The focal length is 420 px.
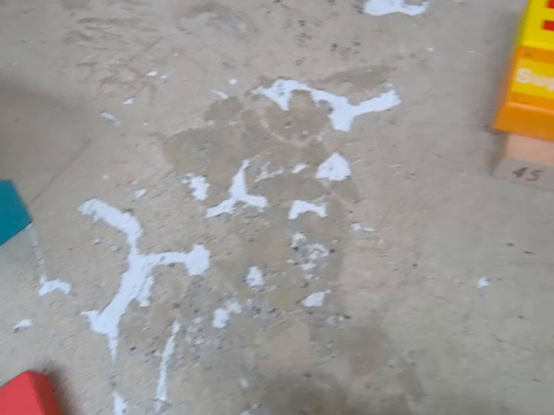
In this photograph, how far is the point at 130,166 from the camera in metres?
0.21

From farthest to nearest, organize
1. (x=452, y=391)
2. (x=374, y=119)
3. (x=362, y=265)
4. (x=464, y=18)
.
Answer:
1. (x=464, y=18)
2. (x=374, y=119)
3. (x=362, y=265)
4. (x=452, y=391)

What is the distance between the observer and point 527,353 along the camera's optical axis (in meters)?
0.16

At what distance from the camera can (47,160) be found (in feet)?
0.70

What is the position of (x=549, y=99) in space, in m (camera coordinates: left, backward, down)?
(-0.099, -0.174, -0.036)

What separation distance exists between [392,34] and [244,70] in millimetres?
76

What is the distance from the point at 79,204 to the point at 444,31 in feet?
0.65

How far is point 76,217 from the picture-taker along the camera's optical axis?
198 millimetres

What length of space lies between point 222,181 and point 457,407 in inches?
5.09

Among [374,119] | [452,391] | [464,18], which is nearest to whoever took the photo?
[452,391]

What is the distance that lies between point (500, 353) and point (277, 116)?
0.443ft

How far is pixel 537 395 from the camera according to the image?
0.509 feet

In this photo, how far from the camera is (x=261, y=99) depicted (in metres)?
0.22

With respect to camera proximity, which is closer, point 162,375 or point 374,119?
point 162,375

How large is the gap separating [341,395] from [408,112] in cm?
12.5

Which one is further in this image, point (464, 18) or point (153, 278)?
point (464, 18)

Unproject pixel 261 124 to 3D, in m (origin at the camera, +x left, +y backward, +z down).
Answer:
(0.009, -0.215, -0.037)

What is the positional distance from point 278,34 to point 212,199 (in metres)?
0.10

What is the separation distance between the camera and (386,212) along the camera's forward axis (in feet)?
0.62

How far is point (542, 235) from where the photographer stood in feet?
0.59

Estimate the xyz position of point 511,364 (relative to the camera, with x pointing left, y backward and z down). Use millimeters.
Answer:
(-85, -160, 55)

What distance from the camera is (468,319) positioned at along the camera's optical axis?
0.552ft
